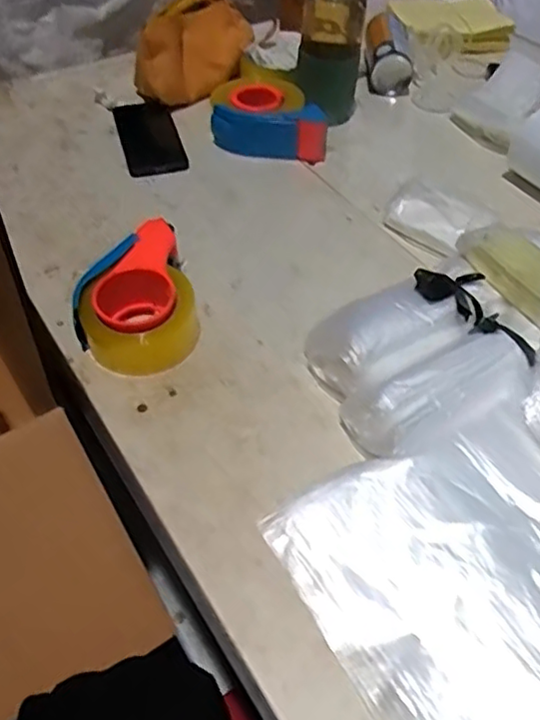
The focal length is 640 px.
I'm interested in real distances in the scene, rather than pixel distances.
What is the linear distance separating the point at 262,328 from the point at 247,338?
2.2 cm

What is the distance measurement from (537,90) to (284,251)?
0.440m

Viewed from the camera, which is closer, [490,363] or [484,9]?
[490,363]

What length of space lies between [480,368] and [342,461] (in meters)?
0.154

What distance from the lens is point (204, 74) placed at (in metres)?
0.958

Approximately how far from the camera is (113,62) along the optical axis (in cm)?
100.6

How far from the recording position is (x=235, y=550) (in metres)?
0.516

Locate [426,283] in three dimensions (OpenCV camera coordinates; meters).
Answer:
(0.154, -0.076, 0.631)

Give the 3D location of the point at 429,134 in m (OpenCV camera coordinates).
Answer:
(0.238, -0.337, 0.954)

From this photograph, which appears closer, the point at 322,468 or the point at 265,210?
the point at 322,468

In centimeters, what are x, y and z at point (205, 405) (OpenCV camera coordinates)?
(-6.0, 4.3, 59.9)

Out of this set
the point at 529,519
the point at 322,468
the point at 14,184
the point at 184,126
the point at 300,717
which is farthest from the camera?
the point at 184,126

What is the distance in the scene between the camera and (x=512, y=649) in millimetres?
447

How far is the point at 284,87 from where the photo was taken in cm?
91.8

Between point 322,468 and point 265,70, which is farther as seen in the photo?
point 265,70

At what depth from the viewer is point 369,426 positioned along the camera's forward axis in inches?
21.56

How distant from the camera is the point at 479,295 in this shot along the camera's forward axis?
25.88 inches

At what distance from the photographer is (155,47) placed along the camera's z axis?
2.997ft

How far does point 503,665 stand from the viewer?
1.451 feet

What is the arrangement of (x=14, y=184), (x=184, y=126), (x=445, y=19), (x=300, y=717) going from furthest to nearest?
(x=445, y=19) > (x=184, y=126) > (x=14, y=184) > (x=300, y=717)

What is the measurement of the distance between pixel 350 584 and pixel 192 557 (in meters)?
0.125

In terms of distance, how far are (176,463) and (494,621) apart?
27.9 cm

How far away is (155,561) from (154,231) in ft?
1.070
